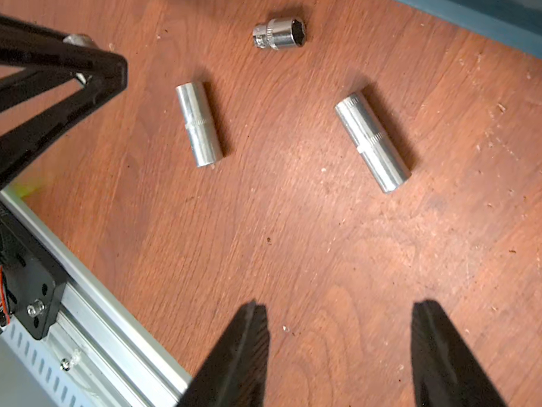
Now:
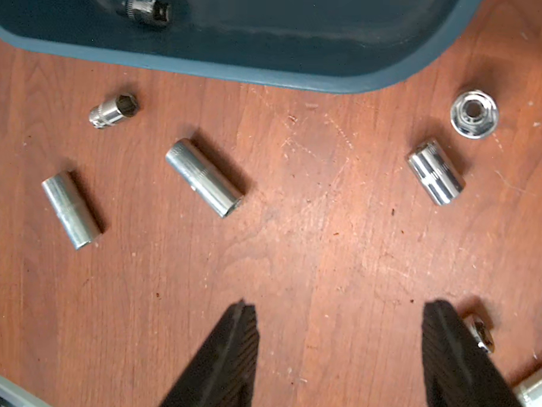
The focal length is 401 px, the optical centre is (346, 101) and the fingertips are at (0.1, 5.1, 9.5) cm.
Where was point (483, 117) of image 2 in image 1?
out of view
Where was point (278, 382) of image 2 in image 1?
[383, 373]
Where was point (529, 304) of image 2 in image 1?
out of view
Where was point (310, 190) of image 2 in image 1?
[496, 194]
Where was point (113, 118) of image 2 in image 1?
[282, 43]
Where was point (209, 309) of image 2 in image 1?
[325, 274]
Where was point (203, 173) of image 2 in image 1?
[375, 137]
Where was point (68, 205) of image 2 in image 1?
[198, 118]
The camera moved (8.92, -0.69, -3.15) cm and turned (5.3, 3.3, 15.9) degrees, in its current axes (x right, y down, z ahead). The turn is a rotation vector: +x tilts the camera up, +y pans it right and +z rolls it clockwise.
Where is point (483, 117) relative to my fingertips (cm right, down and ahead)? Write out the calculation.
Match in image 1: out of view, so can't triangulate
Estimated depth: about 16.9 cm
Right of the camera = (x - centre x) * depth / focal length = (483 - 346) * 16.9 / 401 = 5.8 cm
Down from the camera = (y - centre y) * depth / focal length = (117 - 101) * 16.9 / 401 = 0.7 cm
Offset = (right, down, depth) - fingertips = (5.8, 0.7, 16.9) - (0.1, 5.1, 9.5) = (5.7, -4.4, 7.4) cm
Between the fingers? no
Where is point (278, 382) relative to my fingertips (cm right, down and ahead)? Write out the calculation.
Match in image 1: (383, 373)
Lens distortion: small
Without the rotation = (383, 373) rotated by (-5.3, -3.3, -15.9) degrees = (444, 408)
Parallax in x = 444 - 278 = 166 px
Pixels from centre = 444 - 346 = 98 px
Depth = (focal length * move right - pixels from centre * move ahead) / parallax = (401 * 8.92 - 98 * (-3.15)) / 166 = (3576.92 - (-308.7)) / 166 = 3885.62 / 166 = 23.4 cm
Right of the camera: about -4.0 cm
Down from the camera: about 15.3 cm
Offset = (right, down, depth) - fingertips = (-4.0, 15.3, 23.4) - (0.1, 5.1, 9.5) = (-4.1, 10.2, 13.9) cm
Between the fingers? no
